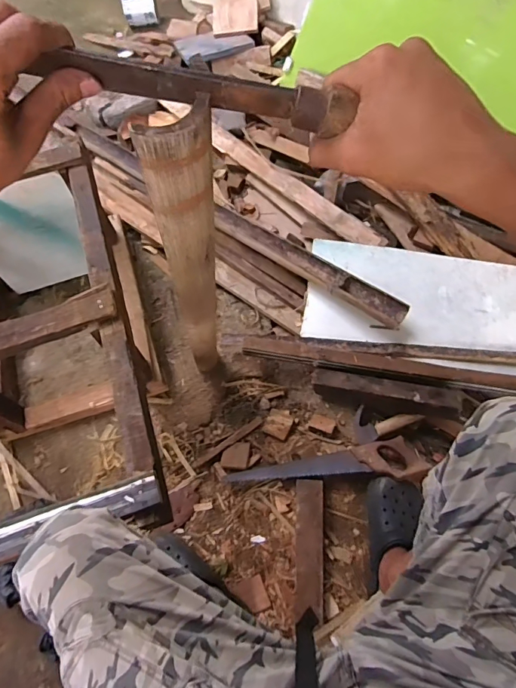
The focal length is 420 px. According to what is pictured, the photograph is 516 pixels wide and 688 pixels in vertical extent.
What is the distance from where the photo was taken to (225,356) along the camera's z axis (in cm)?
109.7

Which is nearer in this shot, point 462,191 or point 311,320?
point 462,191

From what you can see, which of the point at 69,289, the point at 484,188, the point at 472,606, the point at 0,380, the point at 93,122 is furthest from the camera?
the point at 93,122

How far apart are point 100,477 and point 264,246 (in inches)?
27.43

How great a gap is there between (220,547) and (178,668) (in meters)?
0.488

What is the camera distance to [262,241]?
1.147 m

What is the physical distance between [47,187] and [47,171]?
0.041m

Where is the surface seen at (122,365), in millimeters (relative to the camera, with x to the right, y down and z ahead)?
(-232, 37, 726)

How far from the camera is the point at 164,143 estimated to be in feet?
0.886

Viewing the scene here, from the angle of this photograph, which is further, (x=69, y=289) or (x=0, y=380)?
(x=69, y=289)

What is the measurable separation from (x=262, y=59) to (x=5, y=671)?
6.006 ft

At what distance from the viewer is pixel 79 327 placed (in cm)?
76.3

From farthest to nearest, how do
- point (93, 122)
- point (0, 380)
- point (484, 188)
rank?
point (93, 122)
point (0, 380)
point (484, 188)

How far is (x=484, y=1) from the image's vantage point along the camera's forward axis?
3.314 feet

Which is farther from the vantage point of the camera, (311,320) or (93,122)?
(93,122)

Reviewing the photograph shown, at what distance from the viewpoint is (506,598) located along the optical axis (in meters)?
0.473

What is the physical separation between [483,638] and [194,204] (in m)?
0.549

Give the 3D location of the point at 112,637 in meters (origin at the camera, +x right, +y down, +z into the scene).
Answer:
(-0.152, 0.307, 0.442)

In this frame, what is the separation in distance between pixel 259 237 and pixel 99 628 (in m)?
0.950

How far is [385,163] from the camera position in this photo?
0.862 feet

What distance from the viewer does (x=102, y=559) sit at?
48.2cm

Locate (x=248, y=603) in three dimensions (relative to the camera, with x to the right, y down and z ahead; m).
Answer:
(-0.019, 0.532, 0.868)

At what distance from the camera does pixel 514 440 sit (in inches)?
20.80
